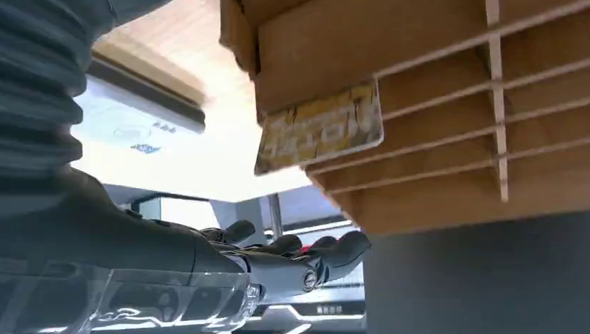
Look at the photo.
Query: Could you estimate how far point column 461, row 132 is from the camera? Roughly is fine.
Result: It's 6 inches away.
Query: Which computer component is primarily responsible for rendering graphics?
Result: The graphics processing unit (GPU).
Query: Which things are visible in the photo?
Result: The photo shows a dark robotic hand and arm, a brown compartmented structure, a flat patterned item, a light wooden-looking surface and a dark grey panel.
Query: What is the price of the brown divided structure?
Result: The price of the brown structure cannot be determined from the photo.
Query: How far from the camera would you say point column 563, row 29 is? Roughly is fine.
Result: 5 inches.
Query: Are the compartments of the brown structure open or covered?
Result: They are open.
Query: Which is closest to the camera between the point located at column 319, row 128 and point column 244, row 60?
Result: The point located at column 319, row 128, I think.
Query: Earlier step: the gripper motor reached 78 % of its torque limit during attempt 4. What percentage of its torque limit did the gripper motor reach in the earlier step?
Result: 78 %
